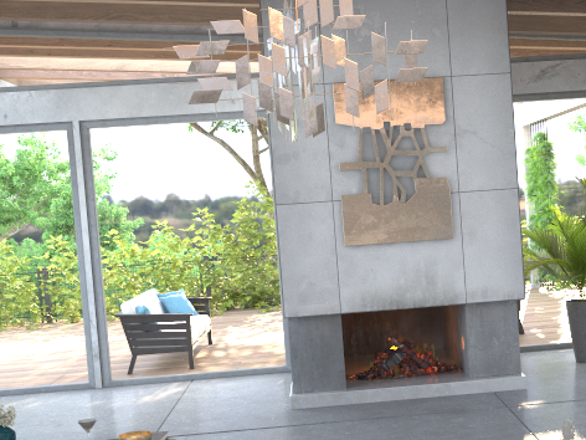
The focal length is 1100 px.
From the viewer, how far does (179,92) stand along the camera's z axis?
1130cm

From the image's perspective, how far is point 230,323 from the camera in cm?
1139

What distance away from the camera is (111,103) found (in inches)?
446

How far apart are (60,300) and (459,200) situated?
4449 mm

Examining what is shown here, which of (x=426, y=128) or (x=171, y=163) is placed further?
(x=171, y=163)

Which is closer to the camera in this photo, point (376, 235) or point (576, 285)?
point (376, 235)

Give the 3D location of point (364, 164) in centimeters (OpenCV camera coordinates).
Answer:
(59, -46, 916)

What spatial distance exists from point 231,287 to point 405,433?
3.87m

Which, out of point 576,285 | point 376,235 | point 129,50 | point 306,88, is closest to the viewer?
point 306,88

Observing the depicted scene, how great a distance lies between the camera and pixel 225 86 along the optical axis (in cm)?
369

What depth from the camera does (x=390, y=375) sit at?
9.64 meters

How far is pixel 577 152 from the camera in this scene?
11.3 meters

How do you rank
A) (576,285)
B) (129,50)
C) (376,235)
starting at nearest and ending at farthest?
(376,235) < (576,285) < (129,50)

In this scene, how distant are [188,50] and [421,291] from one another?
19.0ft

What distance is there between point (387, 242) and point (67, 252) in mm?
3782

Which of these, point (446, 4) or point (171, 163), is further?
point (171, 163)

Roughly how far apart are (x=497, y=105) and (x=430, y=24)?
0.87 meters

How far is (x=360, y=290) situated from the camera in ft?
30.2

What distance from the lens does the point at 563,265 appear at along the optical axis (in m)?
10.4

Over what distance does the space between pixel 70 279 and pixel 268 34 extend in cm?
368

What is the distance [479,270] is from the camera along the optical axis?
30.1ft

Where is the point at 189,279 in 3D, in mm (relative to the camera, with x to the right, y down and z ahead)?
(-1041, 603, 11390)

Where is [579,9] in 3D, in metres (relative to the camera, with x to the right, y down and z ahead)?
(2.53, -1.87, 9.60)
